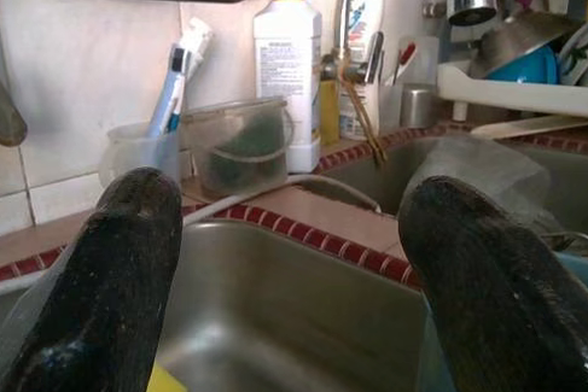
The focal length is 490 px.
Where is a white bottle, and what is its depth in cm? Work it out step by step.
Location: (286, 28)
Opposite edges: (256, 75), (319, 75)
Size in pixels = 319 - 256 = 63 px
Real size ≈ 7.4 cm
Depth = focal length × real size / size in pixels = 490 × 7.4 / 63 = 57.6 cm
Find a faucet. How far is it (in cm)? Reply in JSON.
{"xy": [472, 4], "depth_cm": 52.1}
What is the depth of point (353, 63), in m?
0.70
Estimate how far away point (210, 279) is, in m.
0.49
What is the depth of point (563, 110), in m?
0.70
